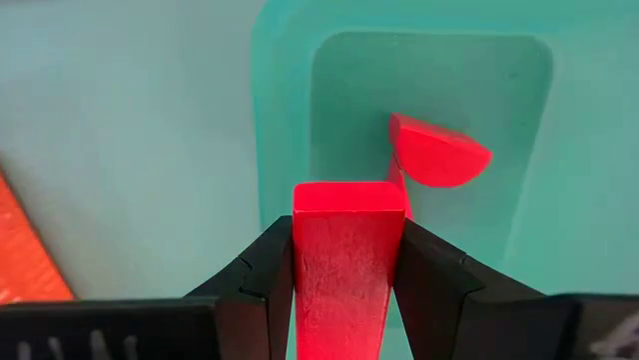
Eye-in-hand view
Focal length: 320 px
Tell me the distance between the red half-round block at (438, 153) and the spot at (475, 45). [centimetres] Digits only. 5
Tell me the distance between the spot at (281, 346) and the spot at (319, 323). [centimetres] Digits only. 3
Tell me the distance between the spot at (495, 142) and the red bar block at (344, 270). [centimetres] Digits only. 11
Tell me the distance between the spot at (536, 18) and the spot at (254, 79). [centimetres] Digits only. 13
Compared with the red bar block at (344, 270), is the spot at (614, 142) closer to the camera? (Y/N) N.
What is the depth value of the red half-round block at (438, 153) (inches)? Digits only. 5
